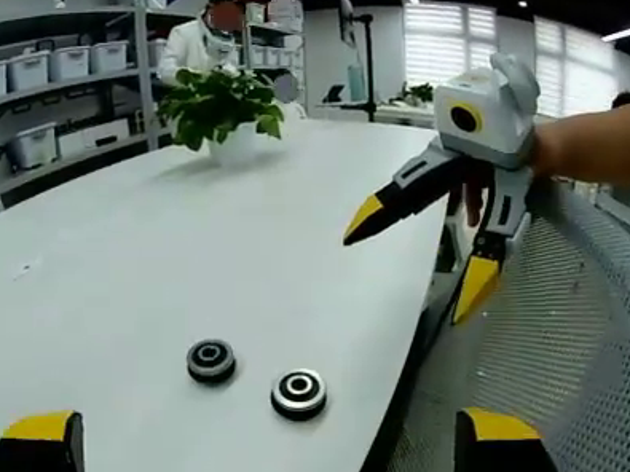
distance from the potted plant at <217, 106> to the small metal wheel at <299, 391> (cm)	80.1
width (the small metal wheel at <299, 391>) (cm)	4.2
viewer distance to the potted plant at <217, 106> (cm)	82.4
